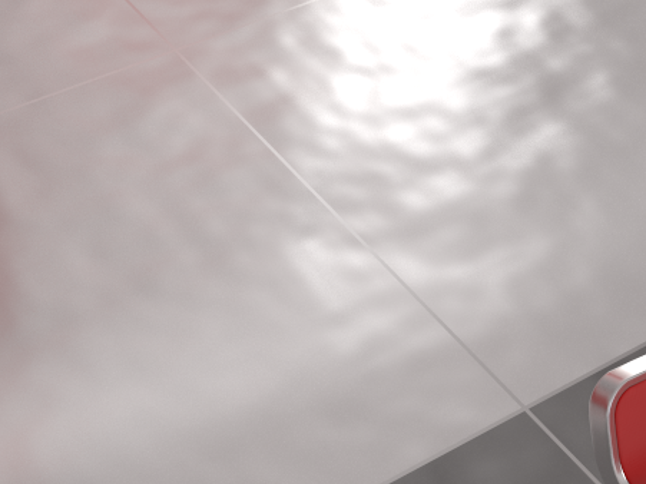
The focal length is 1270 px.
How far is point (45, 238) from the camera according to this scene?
3.04 m

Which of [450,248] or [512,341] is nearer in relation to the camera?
[512,341]

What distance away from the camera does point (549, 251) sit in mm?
3117

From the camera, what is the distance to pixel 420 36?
12.2 feet

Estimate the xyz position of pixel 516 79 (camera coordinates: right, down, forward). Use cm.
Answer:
(53, -44, 360)

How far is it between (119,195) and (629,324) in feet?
4.15

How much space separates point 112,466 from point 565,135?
1.56m

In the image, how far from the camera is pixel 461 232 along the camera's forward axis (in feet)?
10.3

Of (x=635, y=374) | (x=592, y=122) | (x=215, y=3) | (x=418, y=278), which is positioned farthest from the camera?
(x=215, y=3)

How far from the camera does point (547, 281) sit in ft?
9.98

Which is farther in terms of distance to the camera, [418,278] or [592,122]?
[592,122]

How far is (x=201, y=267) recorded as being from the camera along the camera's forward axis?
3.01 meters

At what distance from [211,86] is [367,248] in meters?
0.73

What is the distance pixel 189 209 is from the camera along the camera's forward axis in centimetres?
315

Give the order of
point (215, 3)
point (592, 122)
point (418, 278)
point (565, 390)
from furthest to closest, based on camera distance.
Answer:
point (215, 3) > point (592, 122) > point (418, 278) > point (565, 390)

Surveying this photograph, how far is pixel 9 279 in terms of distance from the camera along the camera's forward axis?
294 cm

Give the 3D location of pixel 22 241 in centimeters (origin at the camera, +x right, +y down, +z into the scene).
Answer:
(-73, 0, 303)

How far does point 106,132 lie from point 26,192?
0.30 m

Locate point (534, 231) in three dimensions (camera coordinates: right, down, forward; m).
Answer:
(0.52, -0.02, 3.16)

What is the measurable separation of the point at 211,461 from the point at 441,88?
140 cm

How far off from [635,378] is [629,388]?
2 cm

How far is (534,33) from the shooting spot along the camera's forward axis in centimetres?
376

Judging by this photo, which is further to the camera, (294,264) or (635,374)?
(294,264)
